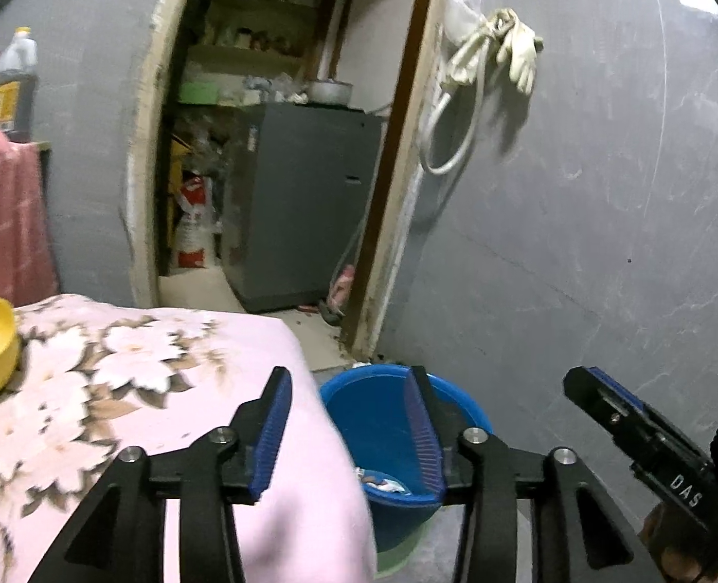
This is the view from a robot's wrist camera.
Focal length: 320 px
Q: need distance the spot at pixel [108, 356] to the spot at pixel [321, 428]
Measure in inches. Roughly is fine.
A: Best guess: 10 in.
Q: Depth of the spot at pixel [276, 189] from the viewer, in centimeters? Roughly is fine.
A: Maybe 107 cm.
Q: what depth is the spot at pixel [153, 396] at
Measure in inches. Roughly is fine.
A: Looks like 10 in.
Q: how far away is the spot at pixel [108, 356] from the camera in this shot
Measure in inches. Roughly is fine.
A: Somewhere near 10 in.
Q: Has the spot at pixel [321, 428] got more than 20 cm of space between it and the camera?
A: Yes.
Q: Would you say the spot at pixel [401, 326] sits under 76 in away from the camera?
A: Yes.
